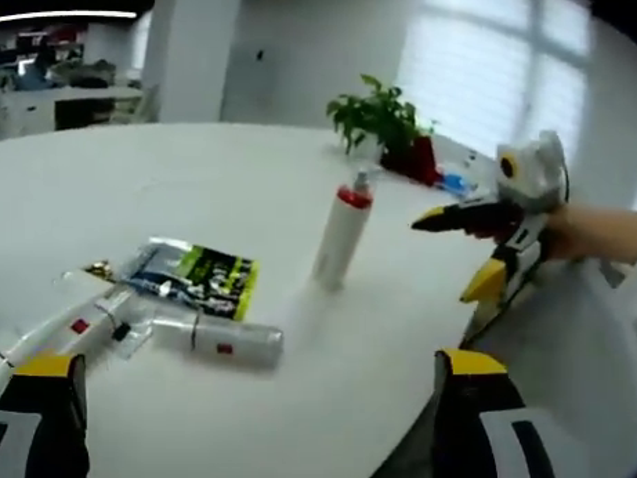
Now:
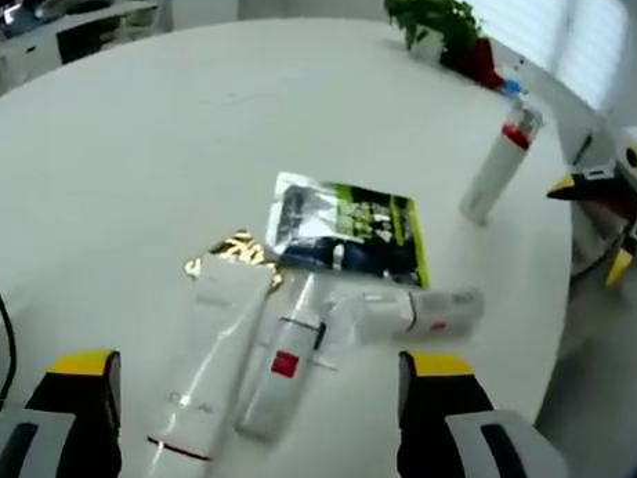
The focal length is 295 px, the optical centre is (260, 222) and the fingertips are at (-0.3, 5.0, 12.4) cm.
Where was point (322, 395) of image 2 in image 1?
[108, 371]
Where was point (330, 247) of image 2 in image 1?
[162, 281]
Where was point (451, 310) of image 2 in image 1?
[238, 337]
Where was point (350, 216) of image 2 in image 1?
[190, 265]
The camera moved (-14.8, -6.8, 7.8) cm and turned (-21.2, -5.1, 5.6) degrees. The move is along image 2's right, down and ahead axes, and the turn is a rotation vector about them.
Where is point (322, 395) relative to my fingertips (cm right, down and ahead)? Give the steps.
In image 1: (108, 371)
Lens distortion: too large to triangulate
Depth ≈ 18.1 cm
Right of the camera ≈ 4.4 cm
Down from the camera ≈ 12.4 cm
From the fingertips = (right, down, depth) - fingertips = (4.4, 12.4, 18.1) - (-0.3, 5.0, 12.4) = (4.7, 7.4, 5.7) cm
Between the fingers? no
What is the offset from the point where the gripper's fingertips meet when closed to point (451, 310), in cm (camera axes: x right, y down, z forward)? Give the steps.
In image 1: (238, 337)
Lens distortion: too large to triangulate
Depth ≈ 19.5 cm
Right of the camera ≈ 15.5 cm
Down from the camera ≈ 7.1 cm
From the fingertips = (right, down, depth) - fingertips = (15.5, 7.1, 19.5) - (-0.3, 5.0, 12.4) = (15.8, 2.1, 7.1) cm
Between the fingers? no
